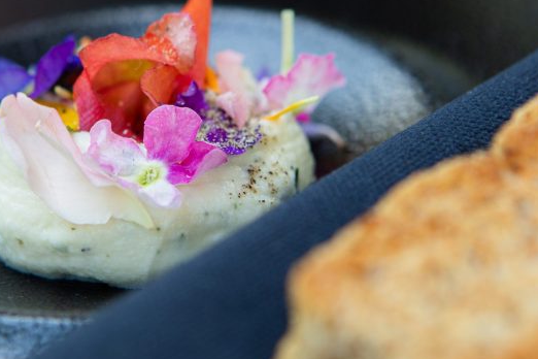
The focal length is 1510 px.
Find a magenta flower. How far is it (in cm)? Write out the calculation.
Position in the image: (157, 154)
Edges: (89, 156), (225, 154)
Apparent size = √((225 − 89)² + (156 − 154)²) = 136 px
True size ≈ 1.7 cm
Depth = focal length × true size ÷ apparent size = 1510 × 1.7 ÷ 136 = 18.9 cm
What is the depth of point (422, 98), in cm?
22.5
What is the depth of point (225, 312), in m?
0.155
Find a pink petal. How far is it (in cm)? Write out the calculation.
Position in the image: (63, 167)
Edges: (0, 108), (152, 226)
Apparent size = √((152 − 0)² + (226 − 108)²) = 192 px
True size ≈ 2.5 cm
Depth = focal length × true size ÷ apparent size = 1510 × 2.5 ÷ 192 = 19.7 cm
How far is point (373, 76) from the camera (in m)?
0.235
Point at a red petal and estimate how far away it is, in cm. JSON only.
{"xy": [202, 27], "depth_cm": 21.4}
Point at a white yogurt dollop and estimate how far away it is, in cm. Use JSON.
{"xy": [118, 237], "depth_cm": 19.6}
